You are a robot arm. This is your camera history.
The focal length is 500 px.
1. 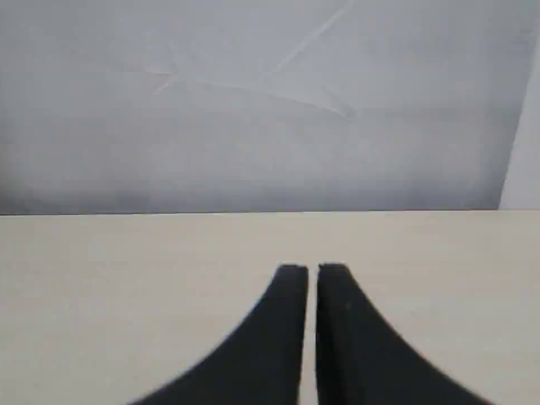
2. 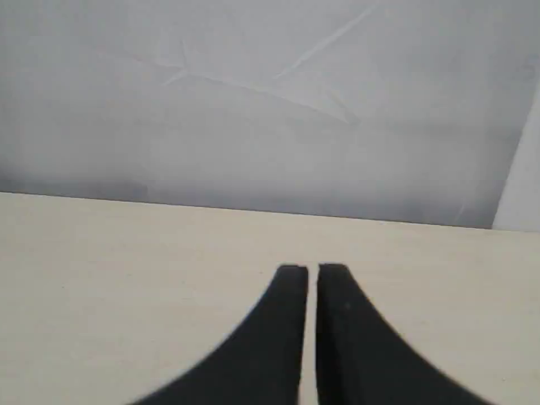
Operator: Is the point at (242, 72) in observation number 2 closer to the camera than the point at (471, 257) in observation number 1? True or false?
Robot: False
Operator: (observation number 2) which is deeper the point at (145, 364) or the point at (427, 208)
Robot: point at (427, 208)
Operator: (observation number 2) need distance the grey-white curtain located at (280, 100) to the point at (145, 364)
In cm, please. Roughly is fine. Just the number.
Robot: 40
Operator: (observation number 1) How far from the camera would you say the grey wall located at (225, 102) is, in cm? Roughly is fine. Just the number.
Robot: 69
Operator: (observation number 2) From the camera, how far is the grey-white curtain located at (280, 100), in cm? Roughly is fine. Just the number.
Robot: 69
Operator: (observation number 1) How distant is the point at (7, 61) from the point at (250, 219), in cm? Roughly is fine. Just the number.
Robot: 38
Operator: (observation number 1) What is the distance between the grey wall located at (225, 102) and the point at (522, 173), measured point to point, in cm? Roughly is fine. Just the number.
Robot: 43
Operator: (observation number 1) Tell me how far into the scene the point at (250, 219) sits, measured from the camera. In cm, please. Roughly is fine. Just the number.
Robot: 68
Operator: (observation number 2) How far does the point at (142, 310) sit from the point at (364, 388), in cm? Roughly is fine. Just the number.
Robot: 44
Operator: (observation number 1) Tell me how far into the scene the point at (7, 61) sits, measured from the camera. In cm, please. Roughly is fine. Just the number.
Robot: 68
